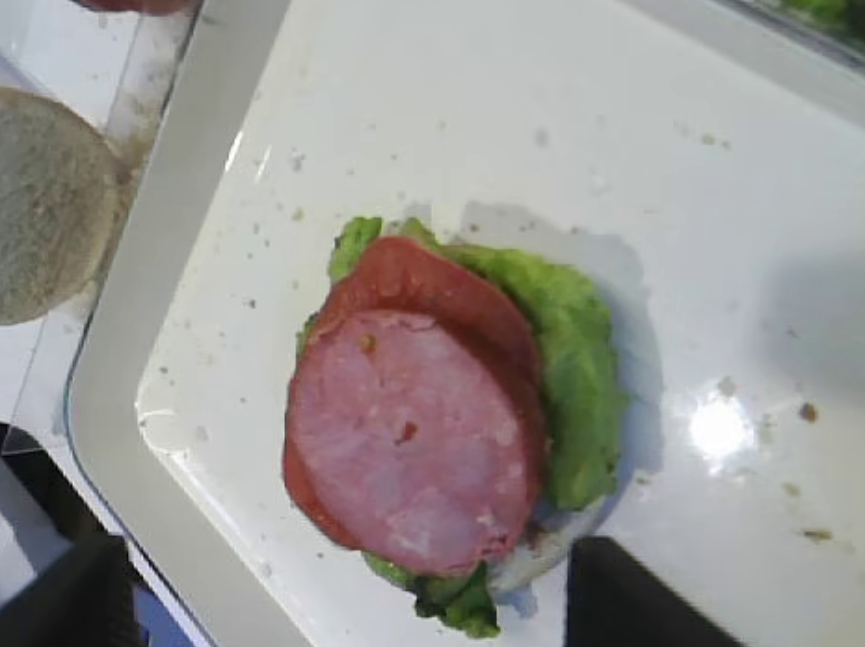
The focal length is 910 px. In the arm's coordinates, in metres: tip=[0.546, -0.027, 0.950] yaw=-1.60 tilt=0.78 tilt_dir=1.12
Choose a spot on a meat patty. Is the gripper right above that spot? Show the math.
Meat patty: at (413, 447)
Going straight down, the gripper lands at: (701, 468)
Gap right in the picture ≈ -0.047 m
Gap up in the picture ≈ 0.005 m
Picture right, in the arm's axes = (cos(yaw), sin(yaw)) = (cos(-1.60), sin(-1.60)) = (-0.029, -1.000)
Picture up, in the arm's axes = (-sin(yaw), cos(yaw)) = (1.000, -0.029)
Move = gap right × picture right + gap up × picture up = -0.047 × (-0.029, -1.000) + 0.005 × (1.000, -0.029) = (0.006, 0.047) m
Goal = tip + move = (0.546, -0.027) + (0.006, 0.047) = (0.552, 0.020) m
Distance to move = √(0.006² + 0.047²) = 0.047 m
Lined up (within 0.02 m)? 0.047 ≥ 0.02, so no
